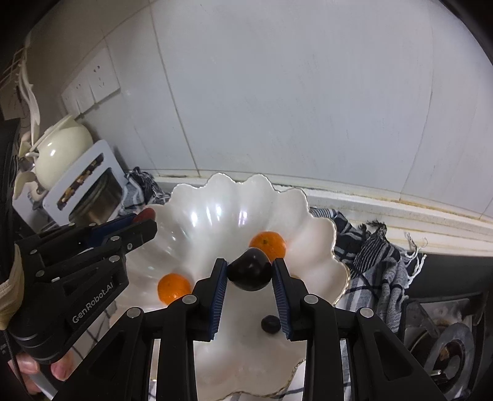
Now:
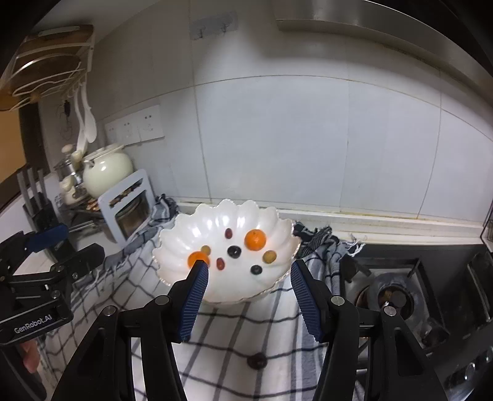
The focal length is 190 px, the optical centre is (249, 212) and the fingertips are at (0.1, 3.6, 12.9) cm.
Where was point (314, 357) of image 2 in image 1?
out of view
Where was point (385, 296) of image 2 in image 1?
[441, 352]
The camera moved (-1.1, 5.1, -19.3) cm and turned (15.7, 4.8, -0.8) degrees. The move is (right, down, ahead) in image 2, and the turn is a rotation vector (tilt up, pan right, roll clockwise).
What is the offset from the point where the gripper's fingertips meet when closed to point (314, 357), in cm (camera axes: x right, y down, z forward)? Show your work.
Same point in image 1: out of view, so can't triangulate
Estimated depth ≈ 20.1 cm
Right of the camera ≈ 9.2 cm
Down from the camera ≈ 20.6 cm
Offset = (right, down, depth) - fingertips = (9.2, 20.6, 20.1) - (0.1, 3.6, 12.9) = (9.1, 17.0, 7.2) cm
Between the fingers? no
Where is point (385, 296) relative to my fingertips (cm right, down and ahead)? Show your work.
Same point in image 1: (441, 352)
Lens distortion: too large to triangulate
Estimated depth ≈ 23.0 cm
Right of the camera ≈ 22.3 cm
Down from the camera ≈ 13.9 cm
Offset = (right, down, depth) - fingertips = (22.3, 13.9, 23.0) - (0.1, 3.6, 12.9) = (22.2, 10.3, 10.1) cm
Between the fingers? no
